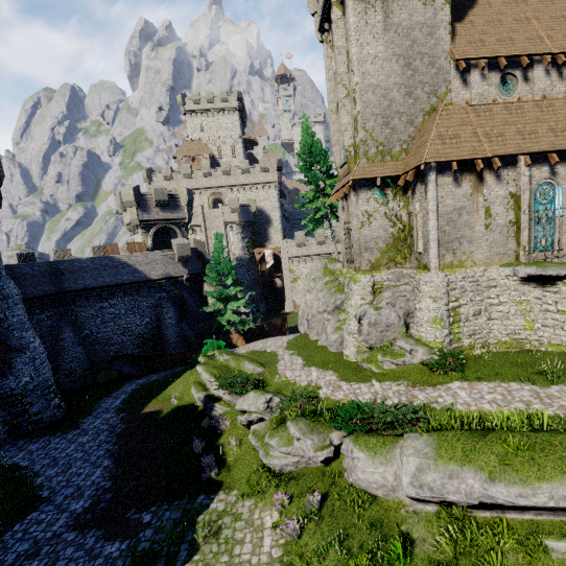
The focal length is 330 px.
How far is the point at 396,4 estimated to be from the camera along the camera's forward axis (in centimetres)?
1905

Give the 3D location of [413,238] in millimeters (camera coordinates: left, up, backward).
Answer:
(-7900, 2659, -19901)

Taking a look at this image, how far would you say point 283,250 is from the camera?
49640 mm

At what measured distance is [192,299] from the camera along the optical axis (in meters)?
34.2

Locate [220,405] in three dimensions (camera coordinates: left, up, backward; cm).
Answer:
(355, -713, -1930)

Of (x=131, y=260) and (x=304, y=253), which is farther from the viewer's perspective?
(x=304, y=253)

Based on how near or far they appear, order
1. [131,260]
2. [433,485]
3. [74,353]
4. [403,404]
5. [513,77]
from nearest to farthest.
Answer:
1. [433,485]
2. [403,404]
3. [513,77]
4. [74,353]
5. [131,260]

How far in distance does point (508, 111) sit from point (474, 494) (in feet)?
63.3

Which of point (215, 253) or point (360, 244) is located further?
point (215, 253)

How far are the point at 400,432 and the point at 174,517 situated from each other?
895cm

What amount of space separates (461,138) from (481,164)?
186cm

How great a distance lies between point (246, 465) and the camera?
14.4m

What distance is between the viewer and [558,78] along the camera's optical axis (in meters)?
19.7

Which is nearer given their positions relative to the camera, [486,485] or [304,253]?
[486,485]

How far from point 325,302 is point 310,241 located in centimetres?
2547

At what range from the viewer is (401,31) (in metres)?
19.2

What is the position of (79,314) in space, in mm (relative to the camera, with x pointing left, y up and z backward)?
(17409, -2813, -29831)

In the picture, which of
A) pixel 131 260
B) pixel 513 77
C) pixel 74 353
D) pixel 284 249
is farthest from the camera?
pixel 284 249

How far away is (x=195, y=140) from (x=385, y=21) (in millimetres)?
52356

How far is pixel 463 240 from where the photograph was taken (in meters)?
17.6

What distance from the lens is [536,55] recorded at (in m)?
19.2

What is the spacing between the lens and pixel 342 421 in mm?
13472

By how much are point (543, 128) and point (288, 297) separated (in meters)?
37.0
